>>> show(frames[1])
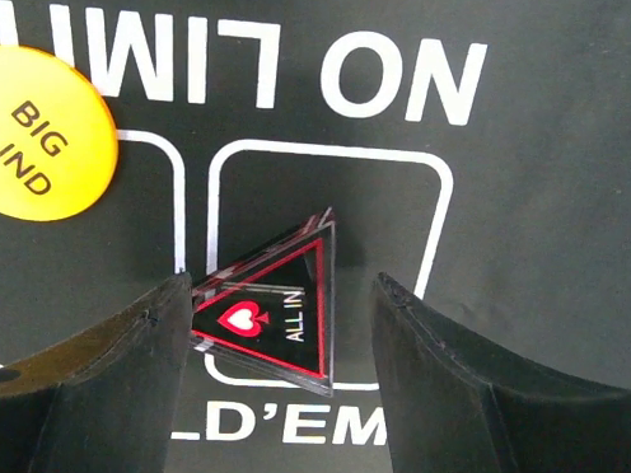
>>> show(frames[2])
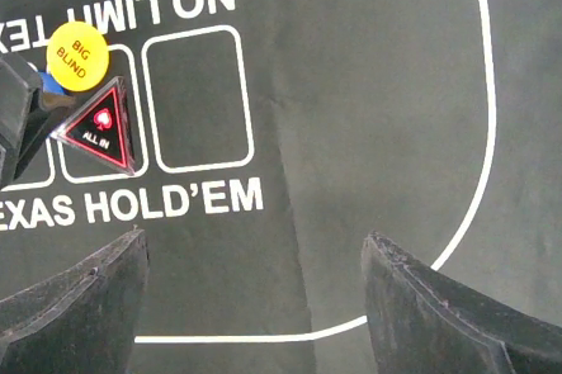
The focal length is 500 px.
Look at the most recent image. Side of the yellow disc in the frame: left.
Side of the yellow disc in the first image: left.
